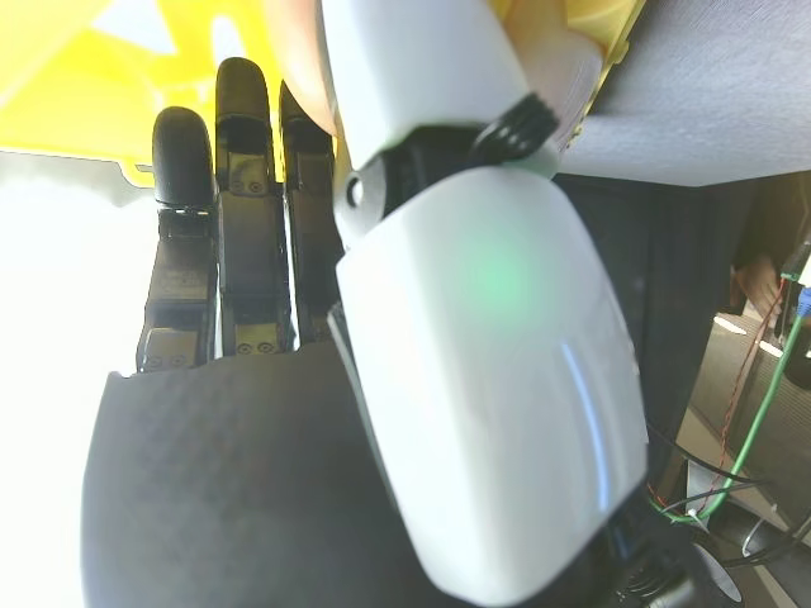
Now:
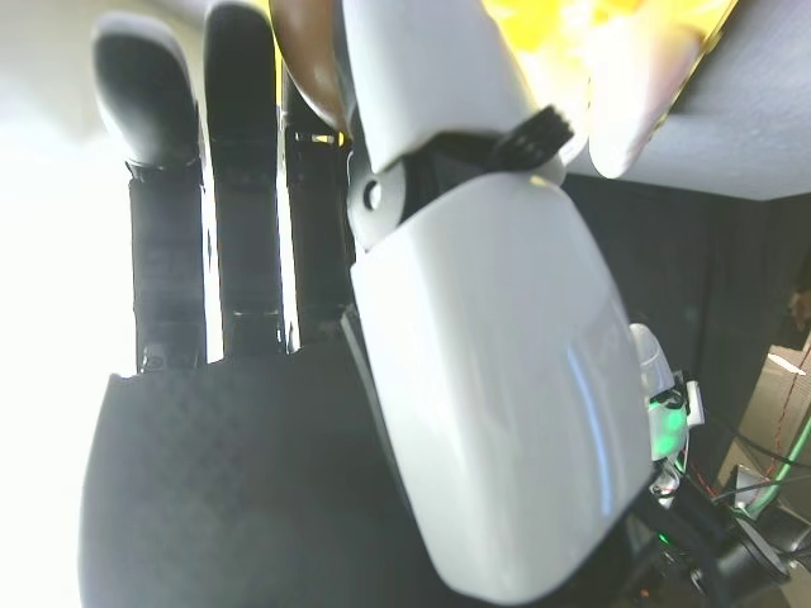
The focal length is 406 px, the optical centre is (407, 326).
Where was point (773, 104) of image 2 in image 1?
[699, 104]
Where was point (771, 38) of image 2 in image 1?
[690, 36]
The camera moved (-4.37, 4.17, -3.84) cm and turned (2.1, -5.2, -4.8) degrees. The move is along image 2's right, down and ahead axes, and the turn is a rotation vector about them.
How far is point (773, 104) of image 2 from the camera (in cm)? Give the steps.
Match in image 1: (699, 104)
Lens distortion: too large to triangulate
Depth ≈ 24.8 cm
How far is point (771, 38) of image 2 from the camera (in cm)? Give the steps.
Match in image 1: (690, 36)
Lens distortion: too large to triangulate
Depth ≈ 18.0 cm
